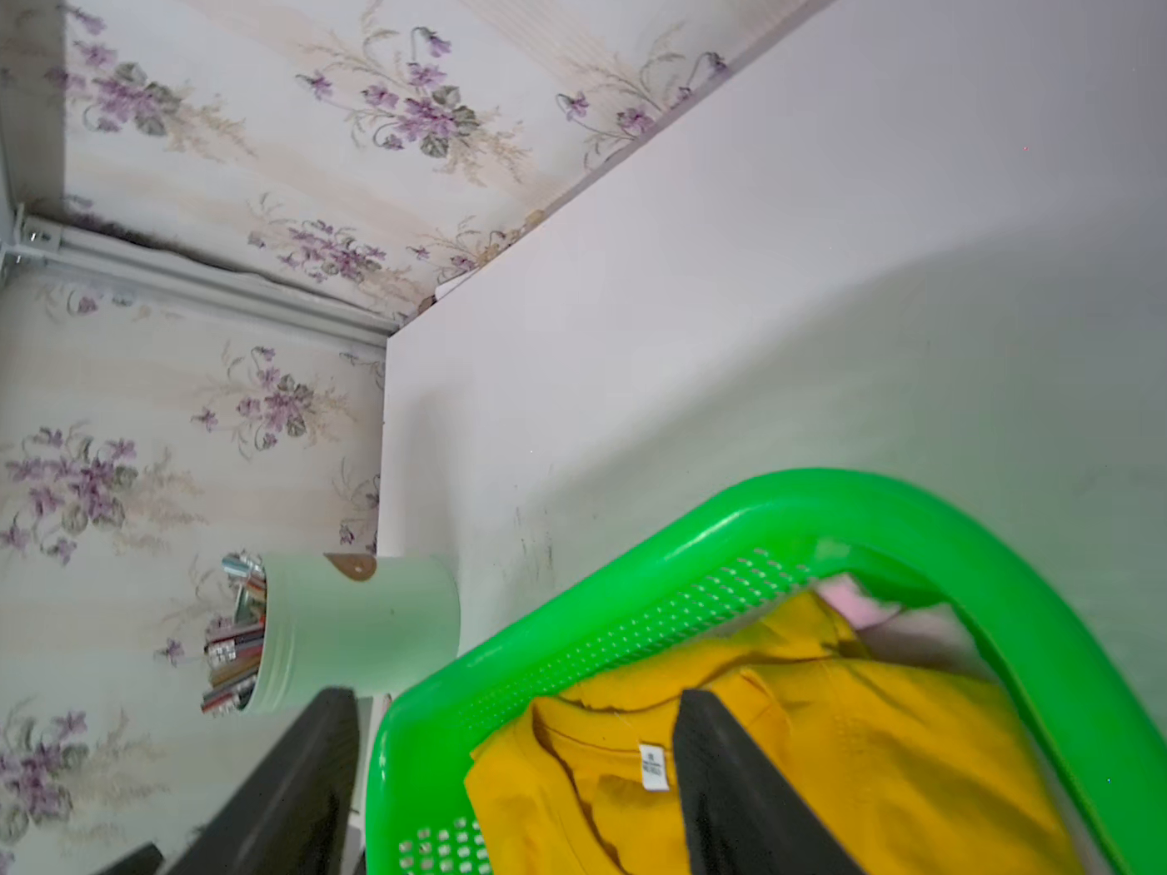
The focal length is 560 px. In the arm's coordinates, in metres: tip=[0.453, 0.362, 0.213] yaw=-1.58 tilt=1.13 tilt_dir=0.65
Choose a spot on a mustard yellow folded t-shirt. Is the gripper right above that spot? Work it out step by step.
Mustard yellow folded t-shirt: at (868, 768)
Spot straight below the gripper: (896, 666)
Gap right in the picture ≈ -0.013 m
Gap up in the picture ≈ -0.030 m
Picture right, in the arm's axes = (cos(yaw), sin(yaw)) = (cos(-1.58), sin(-1.58)) = (-0.009, -1.000)
Picture up, in the arm's axes = (-sin(yaw), cos(yaw)) = (1.000, -0.009)
Move = gap right × picture right + gap up × picture up = -0.013 × (-0.009, -1.000) + (-0.030) × (1.000, -0.009) = (-0.030, 0.013) m
New position = tip + move = (0.453, 0.362) + (-0.030, 0.013) = (0.423, 0.375) m
Distance to move = √((-0.030)² + 0.013²) = 0.033 m
Lined up (within 0.02 m)? 0.033 ≥ 0.02, so no
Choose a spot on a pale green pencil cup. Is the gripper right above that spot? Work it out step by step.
Pale green pencil cup: at (366, 631)
Spot straight below the gripper: (896, 666)
Gap right in the picture ≈ -0.338 m
Gap up in the picture ≈ 0.002 m
Picture right, in the arm's axes = (cos(yaw), sin(yaw)) = (cos(-1.58), sin(-1.58)) = (-0.009, -1.000)
Picture up, in the arm's axes = (-sin(yaw), cos(yaw)) = (1.000, -0.009)
Move = gap right × picture right + gap up × picture up = -0.338 × (-0.009, -1.000) + 0.002 × (1.000, -0.009) = (0.005, 0.338) m
New position = tip + move = (0.453, 0.362) + (0.005, 0.338) = (0.458, 0.700) m
Distance to move = √(0.005² + 0.338²) = 0.338 m
Lined up (within 0.02 m)? 0.338 ≥ 0.02, so no
